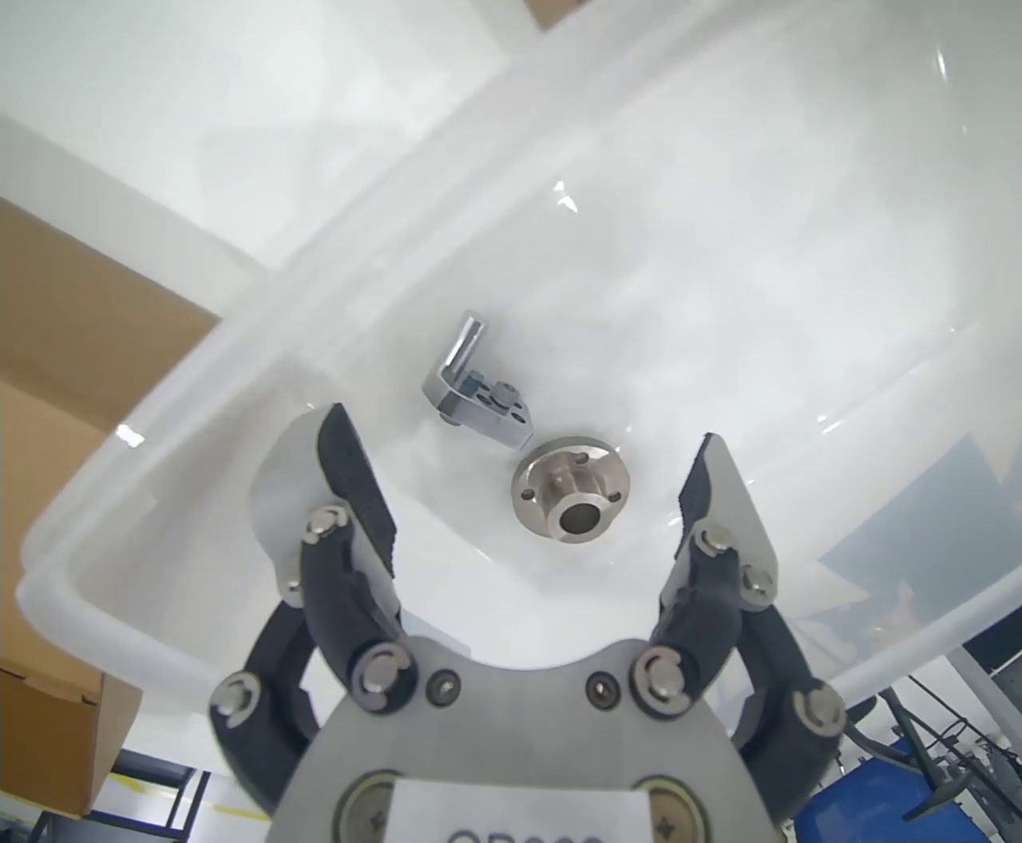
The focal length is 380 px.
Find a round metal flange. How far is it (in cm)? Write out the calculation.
Location: (572, 484)
Edges: (516, 470), (624, 505)
Size in pixels = sqrt((624 - 516)^2 + (505 - 470)^2) = 114 px
Real size ≈ 5.2 cm
Depth = focal length * real size / size in pixels = 380 * 5.2 / 114 = 17.3 cm
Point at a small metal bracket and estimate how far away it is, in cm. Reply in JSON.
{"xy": [463, 396], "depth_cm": 13.7}
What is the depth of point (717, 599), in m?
0.075
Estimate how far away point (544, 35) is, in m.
0.103
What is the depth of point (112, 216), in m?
0.111
